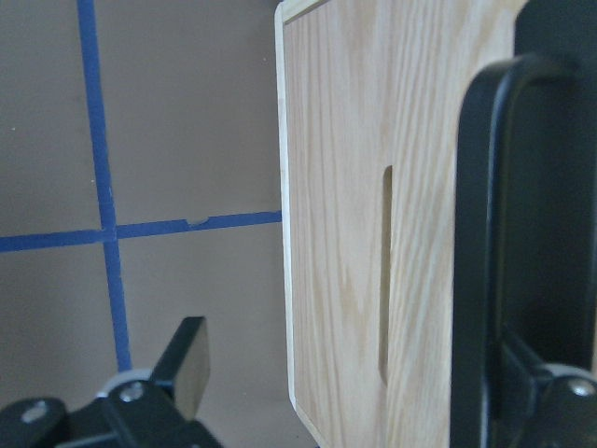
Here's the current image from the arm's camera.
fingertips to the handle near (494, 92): 0.093m.
